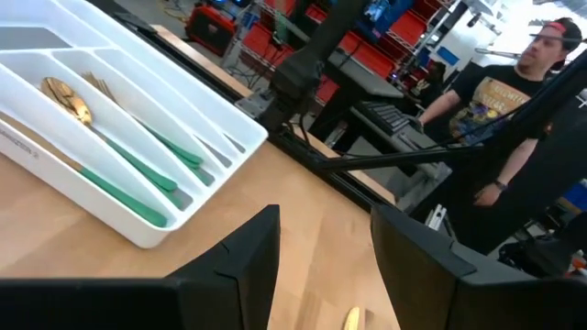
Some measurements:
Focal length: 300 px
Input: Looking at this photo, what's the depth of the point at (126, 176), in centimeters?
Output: 30.3 cm
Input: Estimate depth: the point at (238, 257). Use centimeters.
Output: 6.7 cm
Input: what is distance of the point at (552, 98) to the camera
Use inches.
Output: 19.5 in
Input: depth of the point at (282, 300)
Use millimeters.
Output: 332 mm
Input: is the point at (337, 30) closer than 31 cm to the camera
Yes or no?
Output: no
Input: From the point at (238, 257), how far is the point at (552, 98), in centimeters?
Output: 63.3 cm
